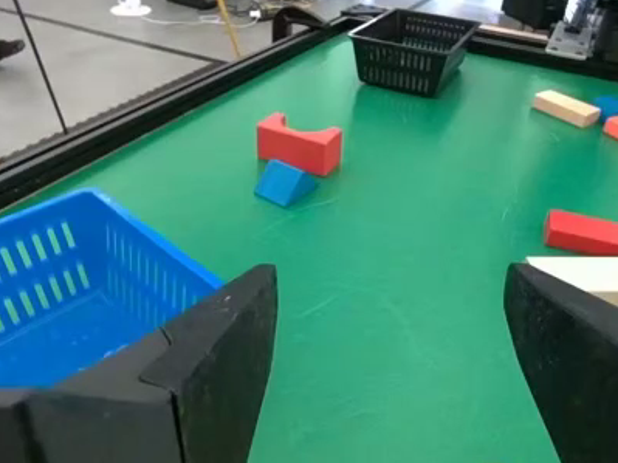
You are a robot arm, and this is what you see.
Q1. Side of the red arch block @ x=310, y=149 with respect to the end effector: left or right?
Options: left | right
A1. left

Q2. The blue block @ x=285, y=185 is how far from the camera?
Options: 353 mm | 497 mm
A2. 353 mm

Q3. How far apart are the jaw tips and the red bar @ x=584, y=234?
Options: 163 mm | 254 mm | 395 mm | 105 mm
A3. 254 mm

Q4. can u tell if the blue block @ x=285, y=185 is left or right of gripper
Options: left | right
A4. left

Q5. How far must I push the gripper forward so the fingertips line up with the red arch block @ x=310, y=149?
Options: 272 mm | 981 mm | 516 mm | 1862 mm
A5. 272 mm

